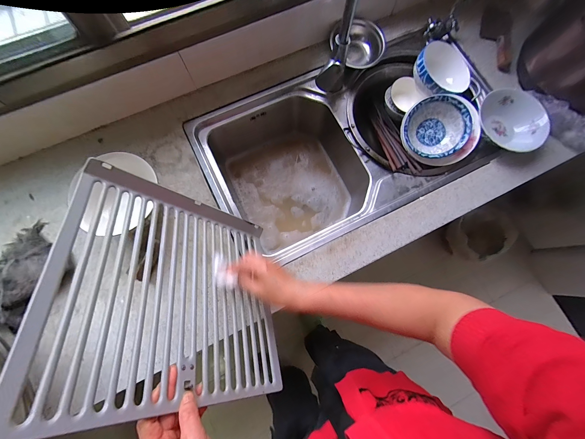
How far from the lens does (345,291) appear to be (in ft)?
1.265

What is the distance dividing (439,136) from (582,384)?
0.603m

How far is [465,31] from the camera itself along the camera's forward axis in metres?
0.730

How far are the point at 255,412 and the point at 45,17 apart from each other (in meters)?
1.502

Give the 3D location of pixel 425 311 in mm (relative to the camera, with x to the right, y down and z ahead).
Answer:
(181, 125, 341)

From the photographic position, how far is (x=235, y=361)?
384mm

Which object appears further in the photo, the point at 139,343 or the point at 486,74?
the point at 486,74

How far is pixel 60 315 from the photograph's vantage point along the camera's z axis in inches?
17.05

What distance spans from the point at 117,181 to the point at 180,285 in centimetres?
26.1

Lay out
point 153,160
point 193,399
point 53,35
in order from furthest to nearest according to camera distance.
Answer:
point 153,160 → point 53,35 → point 193,399

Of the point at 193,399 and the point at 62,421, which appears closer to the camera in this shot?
the point at 62,421

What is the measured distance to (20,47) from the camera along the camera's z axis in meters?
0.426

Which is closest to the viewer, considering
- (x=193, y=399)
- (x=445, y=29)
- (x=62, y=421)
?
(x=62, y=421)

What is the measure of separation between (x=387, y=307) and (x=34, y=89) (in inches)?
29.54

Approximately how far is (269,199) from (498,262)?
1138 millimetres

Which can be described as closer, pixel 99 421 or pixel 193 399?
pixel 99 421

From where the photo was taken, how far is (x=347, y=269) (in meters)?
0.549

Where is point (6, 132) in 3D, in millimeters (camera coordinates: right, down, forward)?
(-615, -188, 541)

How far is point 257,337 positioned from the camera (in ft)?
1.443

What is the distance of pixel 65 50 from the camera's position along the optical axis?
45.6cm

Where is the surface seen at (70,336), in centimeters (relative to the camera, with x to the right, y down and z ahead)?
(-37.4, 19.6, 42.2)

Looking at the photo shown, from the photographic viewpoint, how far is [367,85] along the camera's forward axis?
70.5cm

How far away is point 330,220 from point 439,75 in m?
0.505
